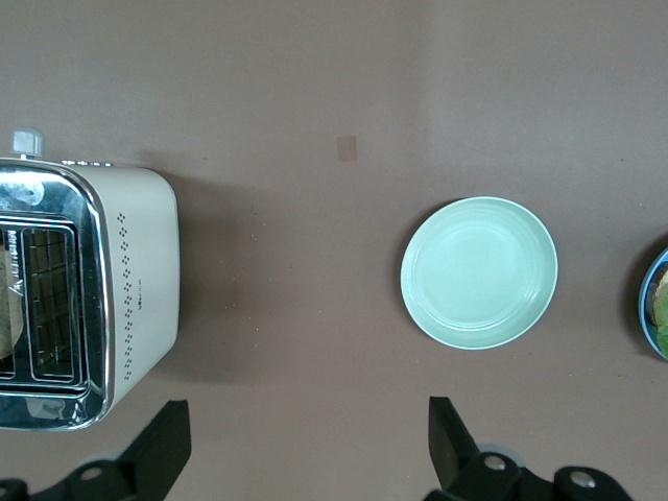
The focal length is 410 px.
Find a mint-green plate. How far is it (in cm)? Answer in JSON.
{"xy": [478, 266], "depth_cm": 52.4}
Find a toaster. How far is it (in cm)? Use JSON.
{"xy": [89, 234], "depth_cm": 33.8}
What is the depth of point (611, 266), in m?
0.531
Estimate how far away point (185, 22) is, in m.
0.475
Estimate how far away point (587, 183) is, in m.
0.511
